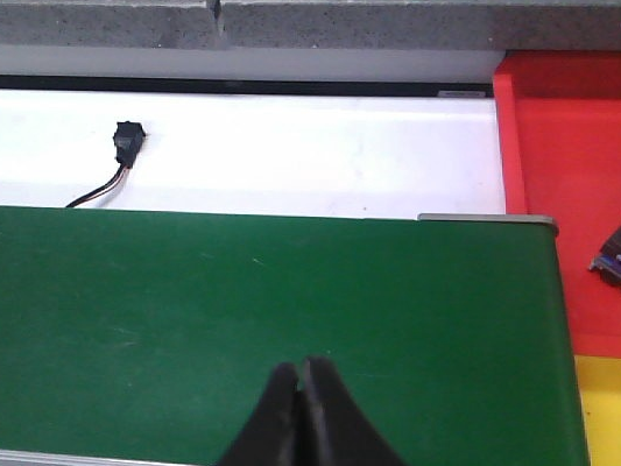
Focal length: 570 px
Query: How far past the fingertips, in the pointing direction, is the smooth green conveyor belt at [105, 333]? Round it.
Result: ~7 inches.
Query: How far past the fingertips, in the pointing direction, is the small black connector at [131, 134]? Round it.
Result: ~15 inches.
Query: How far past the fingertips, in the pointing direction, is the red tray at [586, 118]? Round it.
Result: ~14 inches.
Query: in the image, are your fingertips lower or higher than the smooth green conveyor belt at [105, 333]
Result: Lower.
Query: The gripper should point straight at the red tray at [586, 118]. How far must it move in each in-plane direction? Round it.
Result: Right 9 inches, up 0 inches.
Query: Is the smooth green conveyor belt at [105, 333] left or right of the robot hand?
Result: Left.
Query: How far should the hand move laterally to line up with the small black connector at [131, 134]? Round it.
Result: Left 6 inches.
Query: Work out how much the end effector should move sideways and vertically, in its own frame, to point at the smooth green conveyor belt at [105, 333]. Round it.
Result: Left 4 inches, down 3 inches.
